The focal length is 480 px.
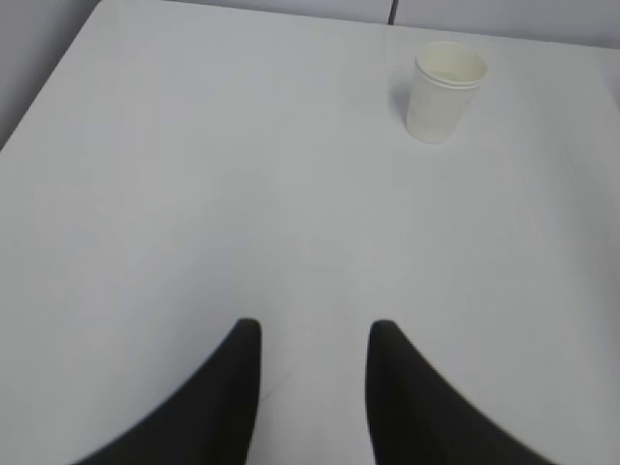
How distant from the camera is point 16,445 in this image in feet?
0.994

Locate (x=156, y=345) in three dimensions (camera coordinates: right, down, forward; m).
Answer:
(-0.113, 0.095, 0.352)

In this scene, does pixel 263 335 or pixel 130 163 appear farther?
pixel 130 163

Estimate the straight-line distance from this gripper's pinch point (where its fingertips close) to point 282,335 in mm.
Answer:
252

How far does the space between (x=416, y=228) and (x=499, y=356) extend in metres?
0.131

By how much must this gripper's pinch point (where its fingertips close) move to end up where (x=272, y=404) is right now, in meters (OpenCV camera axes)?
(-0.028, 0.098, 0.211)

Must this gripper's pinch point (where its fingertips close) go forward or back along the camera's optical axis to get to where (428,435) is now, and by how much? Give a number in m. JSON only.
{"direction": "back", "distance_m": 0.048}

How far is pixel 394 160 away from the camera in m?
0.499

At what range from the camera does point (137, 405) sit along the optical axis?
32.5 centimetres

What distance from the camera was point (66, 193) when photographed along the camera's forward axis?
435mm

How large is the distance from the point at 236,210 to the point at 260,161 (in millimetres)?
69

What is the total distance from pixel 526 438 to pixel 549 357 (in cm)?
6.9

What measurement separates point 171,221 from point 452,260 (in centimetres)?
25.2

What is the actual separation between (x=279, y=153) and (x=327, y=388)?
245 mm

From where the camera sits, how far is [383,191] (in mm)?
470

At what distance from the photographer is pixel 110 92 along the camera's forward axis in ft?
1.738

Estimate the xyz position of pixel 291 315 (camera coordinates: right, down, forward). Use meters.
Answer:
(-0.015, 0.078, 0.376)

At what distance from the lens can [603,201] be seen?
18.98 inches

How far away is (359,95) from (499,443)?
527 mm

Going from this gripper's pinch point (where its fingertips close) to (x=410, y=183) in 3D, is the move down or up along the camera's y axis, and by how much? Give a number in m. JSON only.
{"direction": "up", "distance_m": 0.065}

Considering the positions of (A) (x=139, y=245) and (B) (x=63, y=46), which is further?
(B) (x=63, y=46)

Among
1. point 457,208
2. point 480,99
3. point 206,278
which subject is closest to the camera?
point 206,278

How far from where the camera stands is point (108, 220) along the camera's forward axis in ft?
1.376

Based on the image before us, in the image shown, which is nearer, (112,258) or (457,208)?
(112,258)

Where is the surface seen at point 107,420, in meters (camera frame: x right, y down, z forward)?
(-0.134, 0.135, 0.317)

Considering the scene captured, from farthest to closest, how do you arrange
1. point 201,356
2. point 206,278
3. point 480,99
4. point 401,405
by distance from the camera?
point 480,99, point 206,278, point 201,356, point 401,405

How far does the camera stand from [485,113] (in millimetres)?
561
